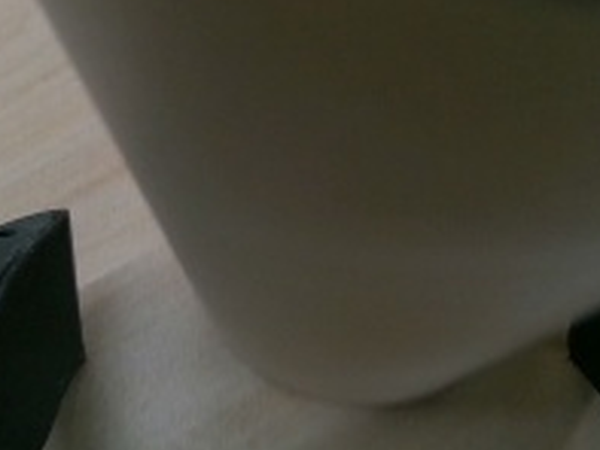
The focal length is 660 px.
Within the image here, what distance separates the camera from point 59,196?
0.115 meters

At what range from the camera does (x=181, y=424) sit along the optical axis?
0.098 metres

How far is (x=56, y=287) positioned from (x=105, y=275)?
2.8 cm

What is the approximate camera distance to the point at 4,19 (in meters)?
0.137

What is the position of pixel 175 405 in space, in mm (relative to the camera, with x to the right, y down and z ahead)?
(-19, 27, 99)

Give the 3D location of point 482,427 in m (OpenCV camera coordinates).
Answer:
(0.027, 0.030, 0.100)

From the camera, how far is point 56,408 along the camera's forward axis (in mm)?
89

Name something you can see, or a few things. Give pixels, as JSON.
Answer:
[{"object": "white paper cup", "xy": [440, 129]}]

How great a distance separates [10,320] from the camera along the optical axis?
0.070 metres

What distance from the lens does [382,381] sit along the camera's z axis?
94 millimetres

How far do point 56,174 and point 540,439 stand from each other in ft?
0.299

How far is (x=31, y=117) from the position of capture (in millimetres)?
124

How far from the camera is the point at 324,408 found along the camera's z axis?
10.0 cm

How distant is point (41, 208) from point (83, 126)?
1.9 cm

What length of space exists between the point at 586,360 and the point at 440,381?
0.021 m
